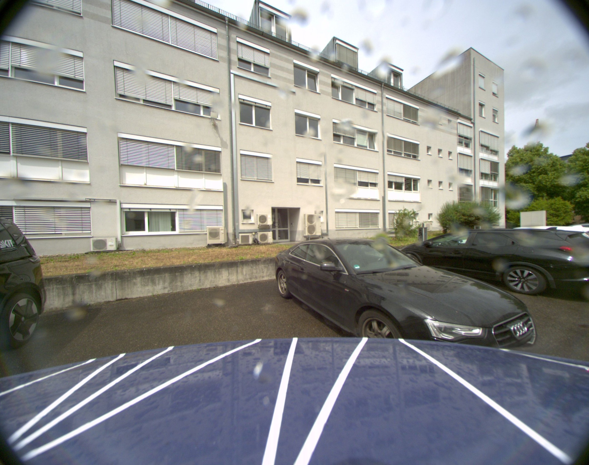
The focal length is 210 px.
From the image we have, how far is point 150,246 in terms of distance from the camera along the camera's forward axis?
9.48 meters

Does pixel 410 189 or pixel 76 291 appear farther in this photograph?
pixel 410 189

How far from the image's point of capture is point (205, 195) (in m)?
10.5

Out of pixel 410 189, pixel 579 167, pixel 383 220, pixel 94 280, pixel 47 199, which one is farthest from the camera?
pixel 579 167

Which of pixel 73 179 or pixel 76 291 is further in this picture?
pixel 73 179

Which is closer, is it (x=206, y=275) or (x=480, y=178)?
(x=206, y=275)

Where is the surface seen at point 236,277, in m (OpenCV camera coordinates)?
(-1.67, 1.21, 5.84)

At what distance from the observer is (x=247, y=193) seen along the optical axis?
1143cm

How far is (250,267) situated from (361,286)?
12.9ft

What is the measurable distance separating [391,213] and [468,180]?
12.3 meters

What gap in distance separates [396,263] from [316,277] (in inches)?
58.7

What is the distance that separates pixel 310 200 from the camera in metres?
13.0

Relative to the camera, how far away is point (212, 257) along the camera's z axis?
296 inches

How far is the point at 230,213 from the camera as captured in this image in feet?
36.2

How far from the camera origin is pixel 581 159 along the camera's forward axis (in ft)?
87.2

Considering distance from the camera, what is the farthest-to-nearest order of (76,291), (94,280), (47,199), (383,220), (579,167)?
(579,167) → (383,220) → (47,199) → (94,280) → (76,291)

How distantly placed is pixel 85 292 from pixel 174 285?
1.65 metres

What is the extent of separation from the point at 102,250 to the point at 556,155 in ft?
166

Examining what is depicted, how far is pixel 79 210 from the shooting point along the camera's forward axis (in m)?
8.48

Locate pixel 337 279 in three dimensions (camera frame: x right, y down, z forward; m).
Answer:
(0.59, 0.62, 2.90)

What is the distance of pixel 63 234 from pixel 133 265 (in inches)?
185

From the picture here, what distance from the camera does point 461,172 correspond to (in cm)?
2150

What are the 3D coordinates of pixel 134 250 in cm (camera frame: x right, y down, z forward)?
(-716, 71, 920)
